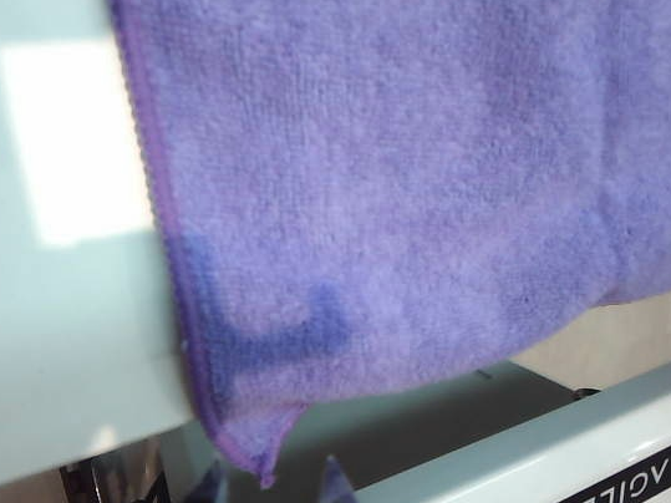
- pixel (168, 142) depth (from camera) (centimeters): 13.2
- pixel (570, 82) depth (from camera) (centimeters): 18.2
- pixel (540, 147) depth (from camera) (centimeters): 18.4
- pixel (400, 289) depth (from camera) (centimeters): 17.4
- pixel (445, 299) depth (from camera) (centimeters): 18.1
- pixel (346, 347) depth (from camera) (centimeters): 16.2
